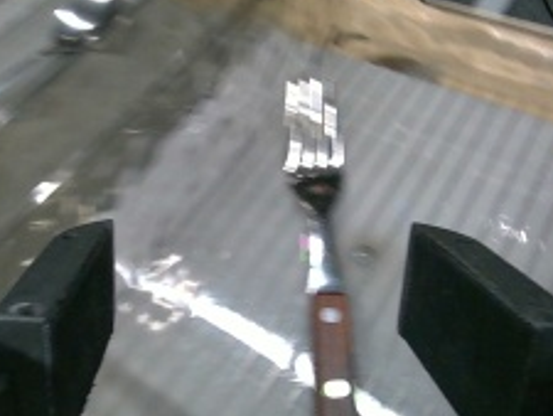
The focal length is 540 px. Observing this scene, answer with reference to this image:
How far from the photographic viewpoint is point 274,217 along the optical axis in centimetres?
23.5

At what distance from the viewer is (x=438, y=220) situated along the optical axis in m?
0.235

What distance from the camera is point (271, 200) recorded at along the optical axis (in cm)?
24.1

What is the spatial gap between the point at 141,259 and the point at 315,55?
0.488ft

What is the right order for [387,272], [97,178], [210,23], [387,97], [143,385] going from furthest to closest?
[387,97] → [210,23] → [387,272] → [143,385] → [97,178]

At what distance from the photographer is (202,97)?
0.208 metres

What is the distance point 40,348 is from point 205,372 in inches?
5.45

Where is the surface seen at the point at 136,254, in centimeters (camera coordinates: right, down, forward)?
(-5.7, 1.9, 21.3)

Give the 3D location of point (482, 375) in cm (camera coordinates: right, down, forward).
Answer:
(3.0, 2.4, 8.2)

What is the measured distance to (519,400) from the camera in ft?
0.243

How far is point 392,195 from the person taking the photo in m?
0.242

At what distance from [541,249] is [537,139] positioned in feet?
0.196

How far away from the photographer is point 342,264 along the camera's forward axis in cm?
22.3

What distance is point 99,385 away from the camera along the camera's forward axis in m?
0.193

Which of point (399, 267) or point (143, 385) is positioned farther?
point (399, 267)

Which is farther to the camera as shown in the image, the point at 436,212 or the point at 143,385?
the point at 436,212

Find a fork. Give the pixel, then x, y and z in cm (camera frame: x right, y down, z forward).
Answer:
(318, 171), at (1.8, -1.7, 25.0)

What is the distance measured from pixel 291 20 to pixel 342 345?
0.156 meters
